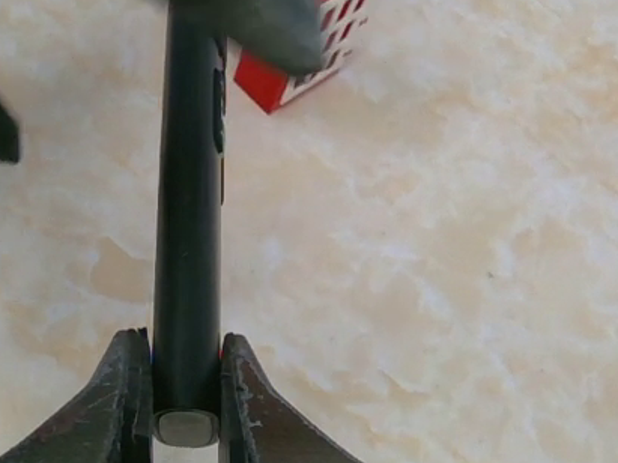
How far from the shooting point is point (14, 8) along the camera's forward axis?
367 millimetres

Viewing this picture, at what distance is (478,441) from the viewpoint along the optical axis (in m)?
0.324

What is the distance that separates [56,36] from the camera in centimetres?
36.6

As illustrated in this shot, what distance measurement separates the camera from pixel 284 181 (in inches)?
14.36

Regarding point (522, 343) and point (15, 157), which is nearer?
point (15, 157)

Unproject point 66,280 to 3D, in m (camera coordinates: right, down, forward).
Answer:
(-0.115, 0.023, 0.296)

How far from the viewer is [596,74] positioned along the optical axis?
0.497 metres

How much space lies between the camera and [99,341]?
0.939 ft

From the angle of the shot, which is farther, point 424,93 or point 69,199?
point 424,93

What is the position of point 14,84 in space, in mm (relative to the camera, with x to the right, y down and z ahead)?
(-162, -81, 340)

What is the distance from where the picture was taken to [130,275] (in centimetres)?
30.7

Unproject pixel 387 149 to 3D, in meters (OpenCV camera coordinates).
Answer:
(0.044, -0.048, 0.400)

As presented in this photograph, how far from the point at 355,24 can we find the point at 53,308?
22.6cm

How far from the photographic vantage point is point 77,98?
349 millimetres

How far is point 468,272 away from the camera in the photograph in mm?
373

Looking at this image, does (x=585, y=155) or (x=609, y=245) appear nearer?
(x=609, y=245)

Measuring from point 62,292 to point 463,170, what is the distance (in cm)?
24.7

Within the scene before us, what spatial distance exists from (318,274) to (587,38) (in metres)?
0.309

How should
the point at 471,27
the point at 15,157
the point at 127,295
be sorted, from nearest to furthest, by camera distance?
the point at 15,157
the point at 127,295
the point at 471,27

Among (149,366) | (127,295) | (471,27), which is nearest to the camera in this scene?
(149,366)

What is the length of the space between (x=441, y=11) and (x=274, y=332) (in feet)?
0.929

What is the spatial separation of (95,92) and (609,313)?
31.3cm

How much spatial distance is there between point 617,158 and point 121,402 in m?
0.433
